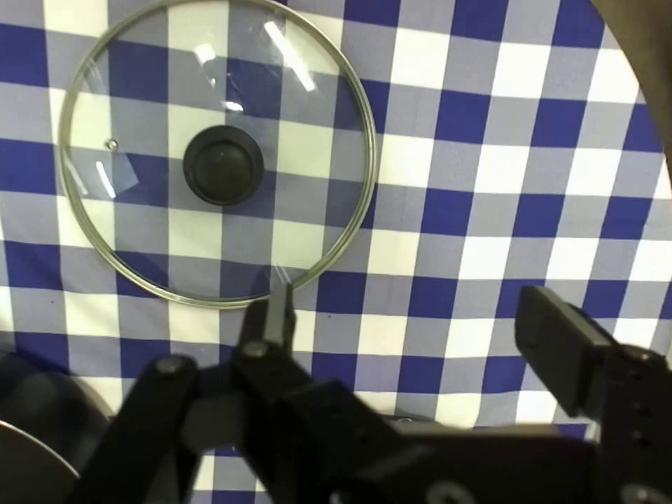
Prompt: How far off is the point at (574,171) from whoever took this picture?
Response: about 47.1 cm

Prompt: Let me know the depth of the point at (537,76).
Response: about 44.0 cm

Prompt: how far is the point at (490,128) from the point at (574,171) in real life
Response: about 9.1 cm

